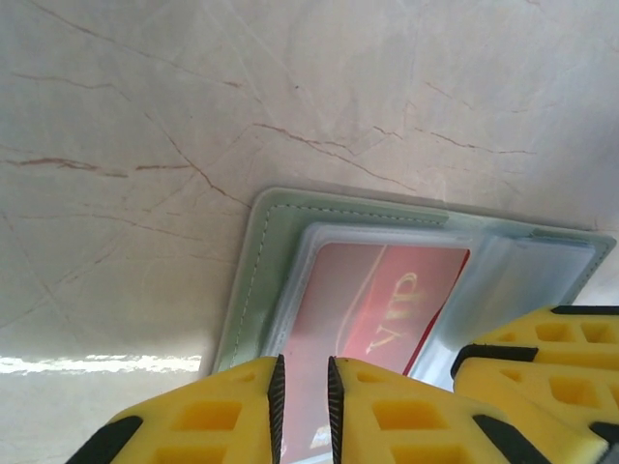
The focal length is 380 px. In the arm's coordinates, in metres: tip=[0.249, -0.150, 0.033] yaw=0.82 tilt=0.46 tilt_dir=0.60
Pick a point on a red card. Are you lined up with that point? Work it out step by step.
Red card: at (372, 302)
Going straight down, the gripper lands at: (278, 328)
Offset right in the picture ≈ 0.030 m
Offset up in the picture ≈ -0.002 m
Picture right, in the arm's axes = (cos(yaw), sin(yaw)) = (cos(0.82), sin(0.82)) = (0.682, 0.731)
Picture up, in the arm's axes = (-sin(yaw), cos(yaw)) = (-0.731, 0.682)
Move = offset right × picture right + offset up × picture up = 0.030 × (0.682, 0.731) + (-0.002) × (-0.731, 0.682) = (0.022, 0.021) m
Target = tip + move = (0.249, -0.150) + (0.022, 0.021) = (0.271, -0.129) m
Length of the move = √(0.022² + 0.021²) = 0.030 m
Lined up (within 0.02 m)? 0.030 ≥ 0.02, so no
